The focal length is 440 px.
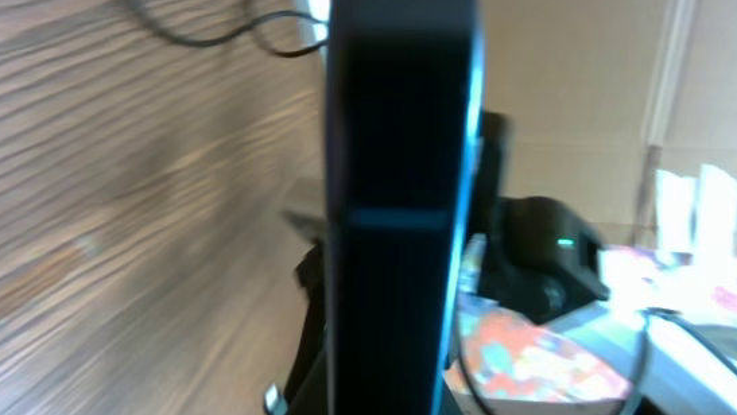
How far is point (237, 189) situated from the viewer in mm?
389

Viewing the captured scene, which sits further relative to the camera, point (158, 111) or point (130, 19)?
point (158, 111)

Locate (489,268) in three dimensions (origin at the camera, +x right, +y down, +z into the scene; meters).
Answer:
(0.083, 0.042, 0.300)

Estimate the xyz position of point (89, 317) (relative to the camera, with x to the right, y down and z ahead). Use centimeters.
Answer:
(-17.1, 6.8, 26.5)

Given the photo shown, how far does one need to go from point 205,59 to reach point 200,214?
0.122 m

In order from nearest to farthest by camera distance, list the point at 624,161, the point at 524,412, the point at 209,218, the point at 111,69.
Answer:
the point at 111,69 < the point at 209,218 < the point at 524,412 < the point at 624,161

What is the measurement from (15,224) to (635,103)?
0.899 metres

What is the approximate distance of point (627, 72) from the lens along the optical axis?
0.772 meters

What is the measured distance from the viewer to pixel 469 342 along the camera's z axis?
118.5 cm

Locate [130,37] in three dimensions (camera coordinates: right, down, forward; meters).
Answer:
(-0.153, -0.109, 0.276)

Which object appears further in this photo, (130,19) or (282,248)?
(282,248)

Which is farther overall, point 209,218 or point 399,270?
point 209,218

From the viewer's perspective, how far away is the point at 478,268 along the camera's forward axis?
304mm

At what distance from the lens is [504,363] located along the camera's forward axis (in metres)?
1.161

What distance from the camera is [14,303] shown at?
225 millimetres

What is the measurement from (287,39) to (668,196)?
0.793m

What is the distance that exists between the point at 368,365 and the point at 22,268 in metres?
0.254

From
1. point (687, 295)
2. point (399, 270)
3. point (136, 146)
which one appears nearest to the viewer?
point (399, 270)

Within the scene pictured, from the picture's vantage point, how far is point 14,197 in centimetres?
22.1

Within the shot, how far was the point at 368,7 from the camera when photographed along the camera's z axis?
41mm

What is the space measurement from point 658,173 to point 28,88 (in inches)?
37.53

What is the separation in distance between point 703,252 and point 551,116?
416mm

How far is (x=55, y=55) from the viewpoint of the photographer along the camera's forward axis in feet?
0.769
